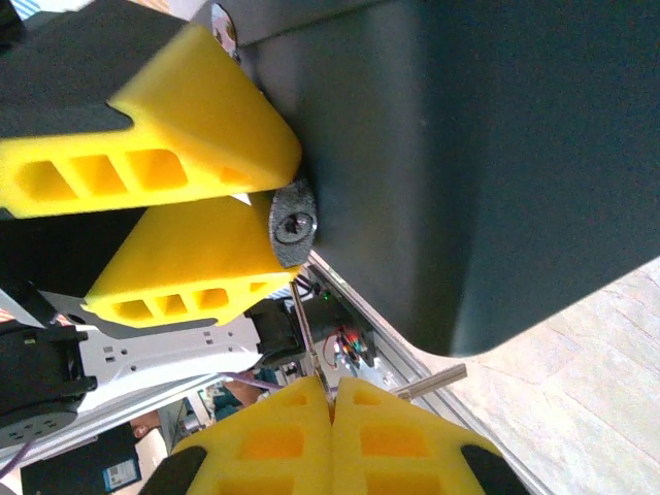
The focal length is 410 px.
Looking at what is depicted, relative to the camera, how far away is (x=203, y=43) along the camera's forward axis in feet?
0.279

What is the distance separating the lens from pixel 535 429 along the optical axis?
261 mm

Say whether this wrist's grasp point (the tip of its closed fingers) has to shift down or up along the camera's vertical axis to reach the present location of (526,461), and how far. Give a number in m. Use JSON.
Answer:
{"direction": "down", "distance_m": 0.116}

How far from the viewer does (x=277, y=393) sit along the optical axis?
0.273ft

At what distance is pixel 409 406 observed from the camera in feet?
0.249

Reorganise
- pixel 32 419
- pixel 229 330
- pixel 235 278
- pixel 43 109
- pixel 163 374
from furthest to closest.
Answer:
pixel 229 330
pixel 163 374
pixel 32 419
pixel 235 278
pixel 43 109

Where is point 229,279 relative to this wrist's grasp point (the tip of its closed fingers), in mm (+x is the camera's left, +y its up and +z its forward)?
(29, 26, 23)

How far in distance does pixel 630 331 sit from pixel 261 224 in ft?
0.548

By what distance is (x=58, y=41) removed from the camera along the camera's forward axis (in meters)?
0.082

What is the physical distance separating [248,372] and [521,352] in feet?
1.164

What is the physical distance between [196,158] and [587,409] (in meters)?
0.237

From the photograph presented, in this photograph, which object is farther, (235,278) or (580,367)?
(580,367)

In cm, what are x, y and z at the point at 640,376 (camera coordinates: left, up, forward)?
(-14.0, -5.7, 17.8)

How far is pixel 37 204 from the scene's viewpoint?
8.2 cm

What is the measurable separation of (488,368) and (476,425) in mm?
71

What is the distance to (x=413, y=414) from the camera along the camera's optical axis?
0.239 ft

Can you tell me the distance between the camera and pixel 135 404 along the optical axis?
0.801 meters

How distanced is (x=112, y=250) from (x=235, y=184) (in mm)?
63

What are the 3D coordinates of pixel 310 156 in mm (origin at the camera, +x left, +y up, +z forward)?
(3, 21, 92)

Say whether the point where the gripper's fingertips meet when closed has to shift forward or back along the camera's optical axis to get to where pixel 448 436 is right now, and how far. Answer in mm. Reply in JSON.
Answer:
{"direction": "back", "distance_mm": 28}

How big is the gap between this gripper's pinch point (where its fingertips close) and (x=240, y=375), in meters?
0.436

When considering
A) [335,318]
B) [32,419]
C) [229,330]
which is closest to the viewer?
[32,419]

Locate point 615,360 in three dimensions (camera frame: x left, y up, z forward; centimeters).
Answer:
(-13.6, -5.2, 18.8)

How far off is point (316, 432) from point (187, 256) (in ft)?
0.240

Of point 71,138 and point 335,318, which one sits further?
point 335,318

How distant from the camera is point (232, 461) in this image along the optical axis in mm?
60

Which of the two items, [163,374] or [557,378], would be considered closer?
[557,378]
